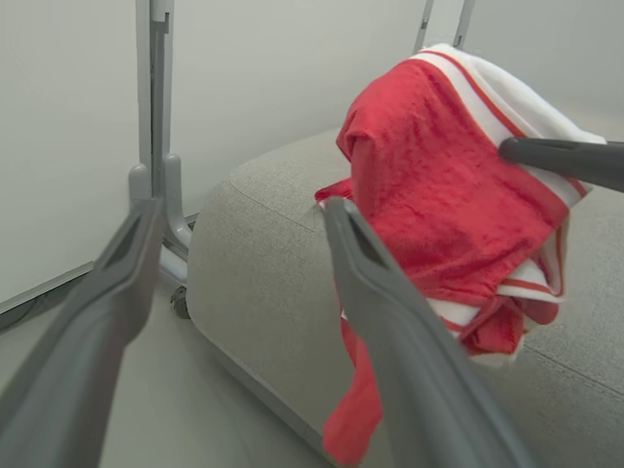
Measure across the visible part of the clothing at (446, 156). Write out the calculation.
Actual size ≈ 12.8 cm
Opposite edges: (373, 82), (562, 273)
Apparent size = √((562 − 373)² + (273 − 82)²) = 269 px
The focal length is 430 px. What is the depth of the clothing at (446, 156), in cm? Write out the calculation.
Depth = focal length × actual size ÷ apparent size = 430 × 12.8 ÷ 269 = 20.5 cm
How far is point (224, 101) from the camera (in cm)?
89.8
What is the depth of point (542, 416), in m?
0.314
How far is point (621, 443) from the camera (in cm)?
28.7
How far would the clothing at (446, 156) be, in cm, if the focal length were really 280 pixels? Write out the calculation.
Depth = focal length × actual size ÷ apparent size = 280 × 12.8 ÷ 269 = 13.3 cm
